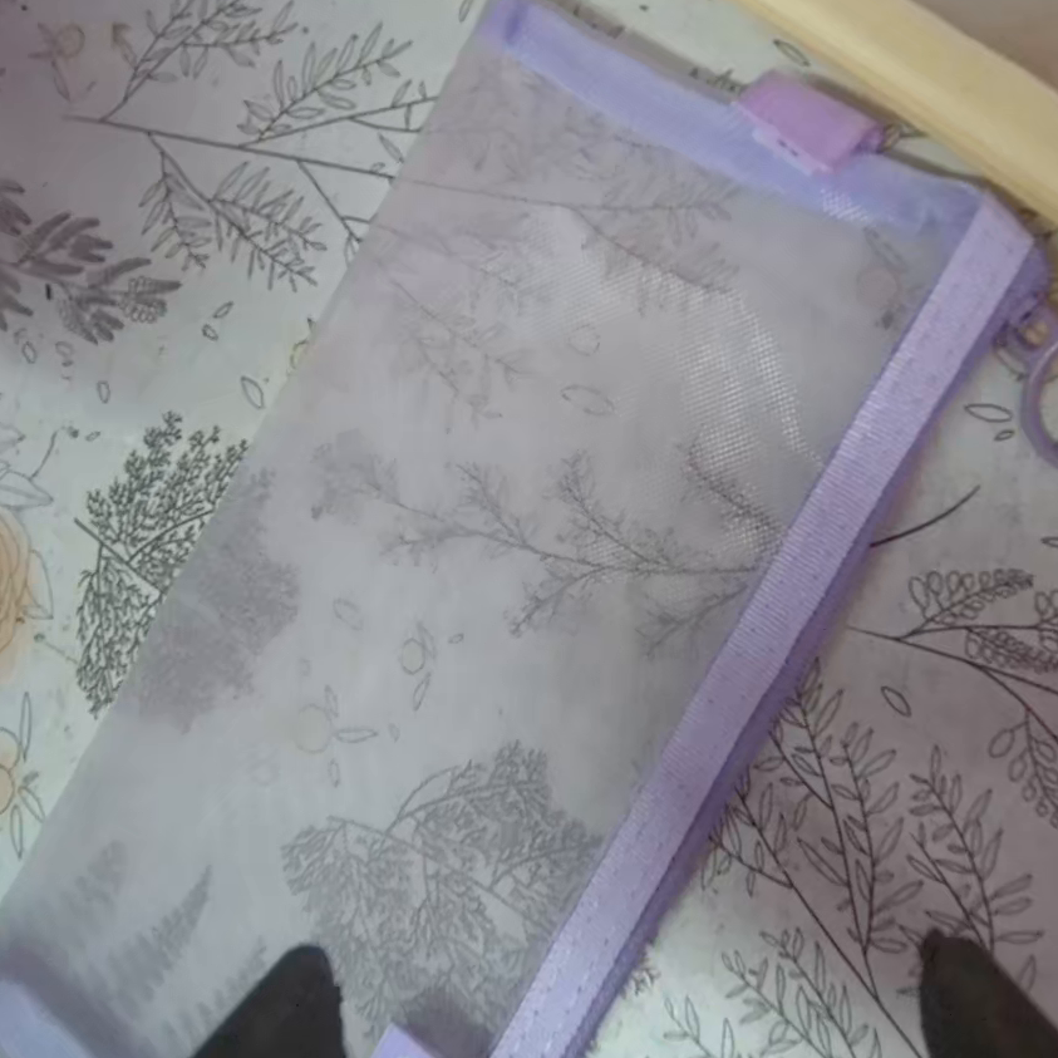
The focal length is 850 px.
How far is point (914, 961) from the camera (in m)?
0.141
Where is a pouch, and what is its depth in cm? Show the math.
Location: (542, 562)
Opposite edges: (218, 507), (733, 785)
Size in the image = √((733 − 218)² + (785 − 507)²) = 585 px
Physical size ≈ 12.2 cm
Depth = focal length × physical size / size in the image = 850 × 12.2 / 585 = 17.7 cm
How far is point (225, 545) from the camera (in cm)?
18.3
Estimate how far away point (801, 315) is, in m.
0.159
